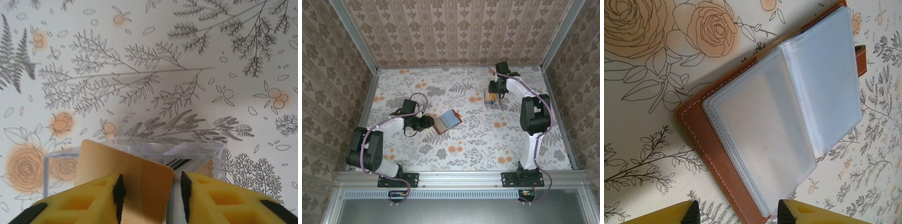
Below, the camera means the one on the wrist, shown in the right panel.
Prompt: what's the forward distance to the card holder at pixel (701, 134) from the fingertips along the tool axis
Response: Something like 1.1in.

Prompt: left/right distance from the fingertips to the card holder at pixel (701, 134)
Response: It comes to 0.7in to the left.

